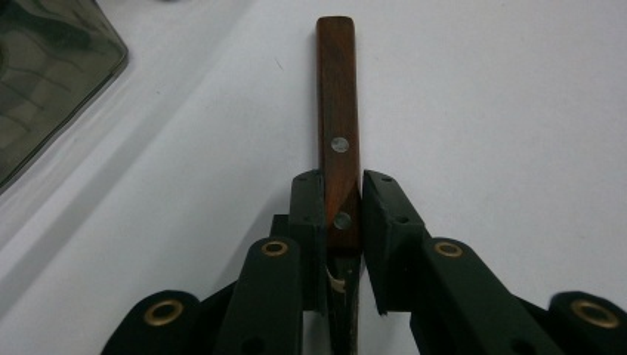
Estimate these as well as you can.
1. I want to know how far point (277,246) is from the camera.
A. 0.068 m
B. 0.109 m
A
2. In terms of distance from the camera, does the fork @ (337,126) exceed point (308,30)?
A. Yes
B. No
B
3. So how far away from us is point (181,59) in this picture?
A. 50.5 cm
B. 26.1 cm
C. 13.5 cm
C
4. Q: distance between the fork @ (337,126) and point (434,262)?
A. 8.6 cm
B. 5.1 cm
B
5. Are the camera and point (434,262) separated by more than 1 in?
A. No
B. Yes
B
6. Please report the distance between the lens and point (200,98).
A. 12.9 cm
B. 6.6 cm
A
